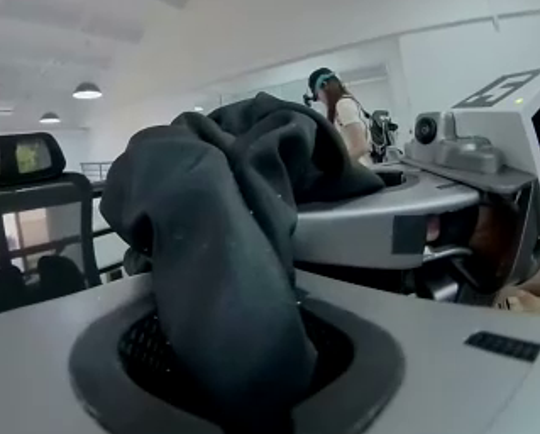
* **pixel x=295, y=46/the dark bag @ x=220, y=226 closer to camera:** the dark bag @ x=220, y=226
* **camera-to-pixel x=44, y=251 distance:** 681 millimetres
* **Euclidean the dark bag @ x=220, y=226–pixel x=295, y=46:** 3527 millimetres
